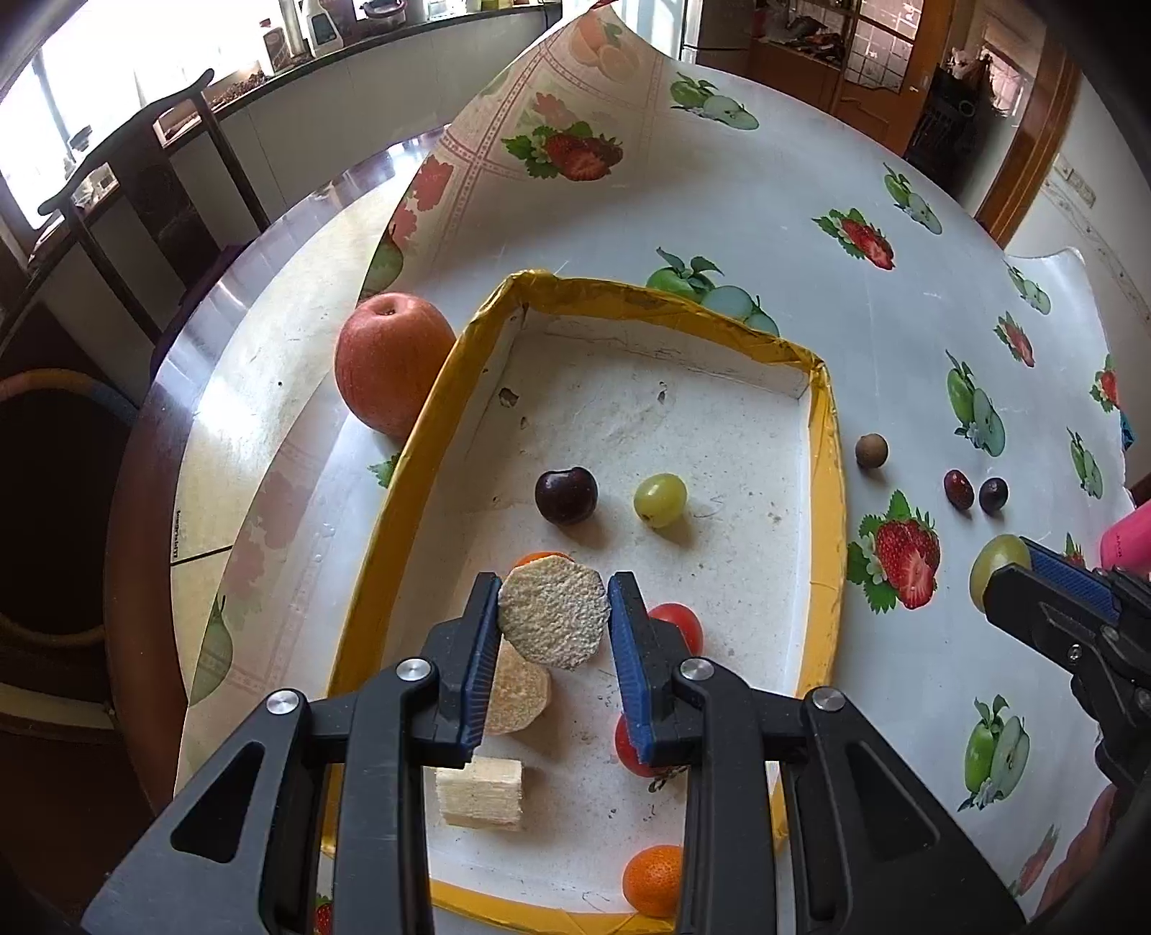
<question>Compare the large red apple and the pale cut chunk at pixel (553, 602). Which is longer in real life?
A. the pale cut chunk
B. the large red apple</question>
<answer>B</answer>
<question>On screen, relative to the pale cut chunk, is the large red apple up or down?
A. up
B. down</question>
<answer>A</answer>
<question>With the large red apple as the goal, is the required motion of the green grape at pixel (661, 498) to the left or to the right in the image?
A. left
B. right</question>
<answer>A</answer>
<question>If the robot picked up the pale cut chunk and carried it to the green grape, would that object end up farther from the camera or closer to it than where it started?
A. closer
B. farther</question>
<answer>B</answer>
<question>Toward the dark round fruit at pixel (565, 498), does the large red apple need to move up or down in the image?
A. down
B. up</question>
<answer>A</answer>
